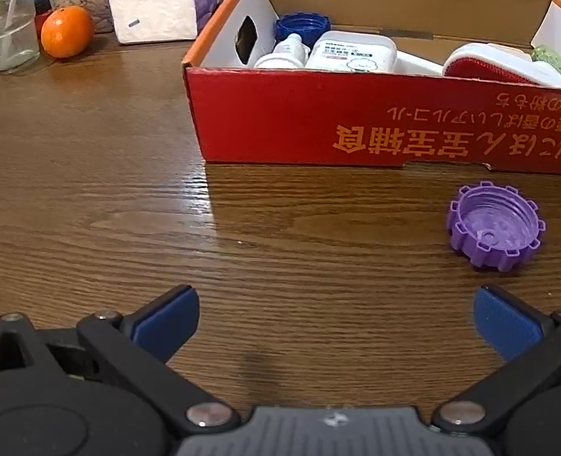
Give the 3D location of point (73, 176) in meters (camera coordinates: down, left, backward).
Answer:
(-0.033, 0.150, -0.285)

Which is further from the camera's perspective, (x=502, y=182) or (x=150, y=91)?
(x=150, y=91)

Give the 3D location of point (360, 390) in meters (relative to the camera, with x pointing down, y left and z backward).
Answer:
(0.072, -0.033, -0.178)

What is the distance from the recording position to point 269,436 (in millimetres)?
58

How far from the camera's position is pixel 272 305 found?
21.0cm

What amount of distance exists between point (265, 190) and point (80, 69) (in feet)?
0.925

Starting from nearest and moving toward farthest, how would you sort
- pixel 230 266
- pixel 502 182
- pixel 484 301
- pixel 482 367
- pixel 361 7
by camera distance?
pixel 484 301
pixel 482 367
pixel 230 266
pixel 502 182
pixel 361 7

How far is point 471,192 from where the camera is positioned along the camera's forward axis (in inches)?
8.85

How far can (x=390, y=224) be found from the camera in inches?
9.45

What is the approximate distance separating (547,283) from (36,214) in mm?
318

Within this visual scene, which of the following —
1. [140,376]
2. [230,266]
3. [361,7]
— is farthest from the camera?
[361,7]

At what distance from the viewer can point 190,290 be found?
0.137 meters

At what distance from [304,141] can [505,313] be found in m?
0.175

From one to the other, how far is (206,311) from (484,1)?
1.311ft

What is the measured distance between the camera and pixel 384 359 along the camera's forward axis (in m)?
0.187

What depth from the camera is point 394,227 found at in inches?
9.40

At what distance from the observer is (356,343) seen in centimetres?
19.4

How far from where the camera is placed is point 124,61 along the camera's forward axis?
15.85 inches

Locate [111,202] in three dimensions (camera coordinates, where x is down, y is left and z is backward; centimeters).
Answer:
(-1.4, 10.9, -26.5)

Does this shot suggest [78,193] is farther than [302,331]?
Yes

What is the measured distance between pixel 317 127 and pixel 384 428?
212mm

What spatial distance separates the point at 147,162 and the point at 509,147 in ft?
0.799

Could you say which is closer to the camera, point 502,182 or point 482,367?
point 482,367
